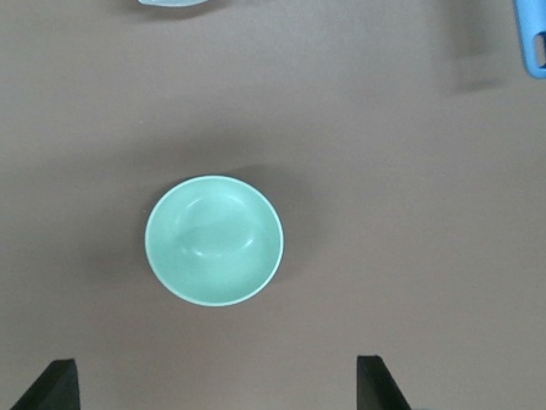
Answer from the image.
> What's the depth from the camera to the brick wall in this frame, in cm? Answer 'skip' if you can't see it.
skip
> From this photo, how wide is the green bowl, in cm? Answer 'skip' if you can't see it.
approximately 13.8 cm
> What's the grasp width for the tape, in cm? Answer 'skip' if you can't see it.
skip
